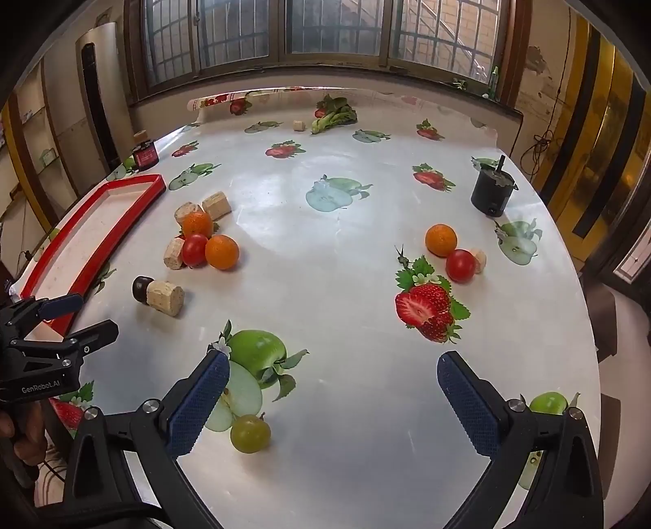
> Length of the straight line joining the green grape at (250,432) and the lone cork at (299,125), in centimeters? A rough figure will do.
My estimate is 56 cm.
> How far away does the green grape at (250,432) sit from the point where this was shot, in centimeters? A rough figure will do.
The depth is 13 cm.
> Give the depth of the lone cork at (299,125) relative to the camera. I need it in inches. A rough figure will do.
Estimated at 19 in.
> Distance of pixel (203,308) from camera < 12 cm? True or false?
false
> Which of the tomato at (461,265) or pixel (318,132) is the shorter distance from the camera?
The closer one is the tomato at (461,265).
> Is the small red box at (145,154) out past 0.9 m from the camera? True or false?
false
